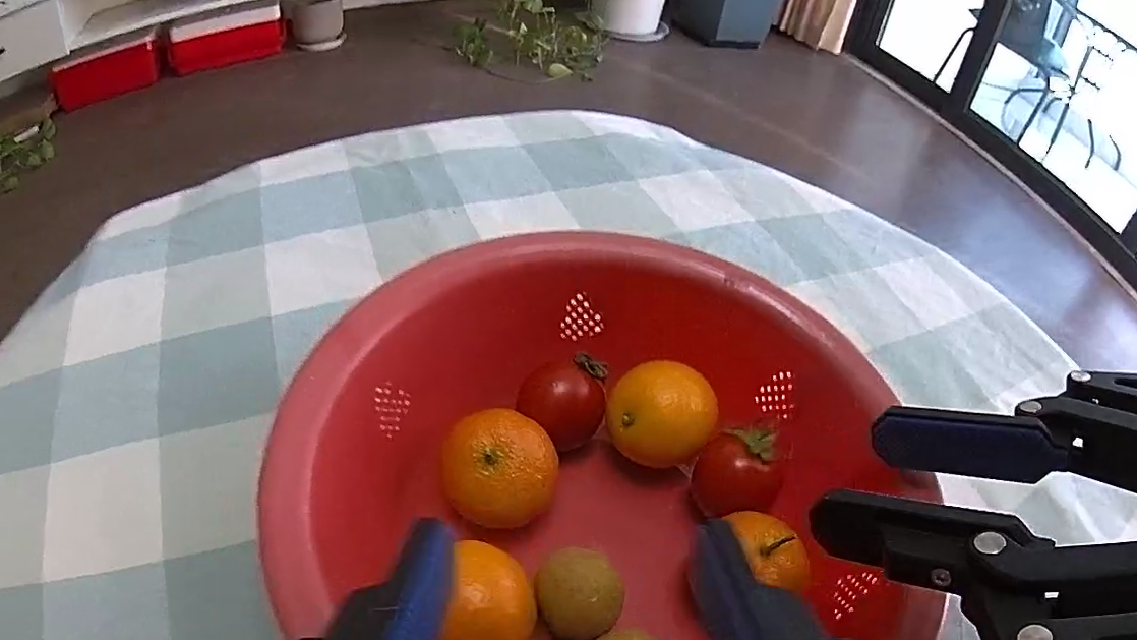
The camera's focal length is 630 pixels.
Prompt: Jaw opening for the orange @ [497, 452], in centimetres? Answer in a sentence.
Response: The orange @ [497, 452] is approximately 3.7 cm in width.

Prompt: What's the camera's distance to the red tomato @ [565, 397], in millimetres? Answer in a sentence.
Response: Relative to the camera, the red tomato @ [565, 397] sits at a depth of 222 mm.

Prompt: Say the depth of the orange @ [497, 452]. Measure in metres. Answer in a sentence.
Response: From the lens, the orange @ [497, 452] is about 0.196 m away.

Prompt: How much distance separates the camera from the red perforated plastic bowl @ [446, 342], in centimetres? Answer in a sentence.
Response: From where the picture was taken, the red perforated plastic bowl @ [446, 342] is about 21.1 cm away.

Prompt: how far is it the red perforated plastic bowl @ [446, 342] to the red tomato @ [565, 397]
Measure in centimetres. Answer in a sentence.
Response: The segment joining the red perforated plastic bowl @ [446, 342] and the red tomato @ [565, 397] has a length of 4.6 cm.

